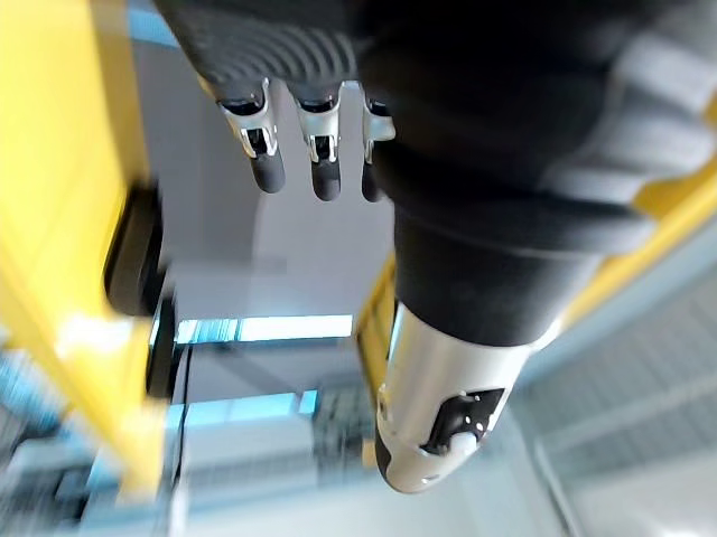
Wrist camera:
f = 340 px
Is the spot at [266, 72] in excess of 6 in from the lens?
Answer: No
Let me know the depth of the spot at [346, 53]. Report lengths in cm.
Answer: 6.6 cm
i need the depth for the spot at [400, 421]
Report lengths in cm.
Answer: 11.0 cm
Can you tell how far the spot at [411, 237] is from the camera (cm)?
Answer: 7.2 cm
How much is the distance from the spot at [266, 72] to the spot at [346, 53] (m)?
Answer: 0.026 m
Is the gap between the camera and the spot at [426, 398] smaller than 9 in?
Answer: Yes
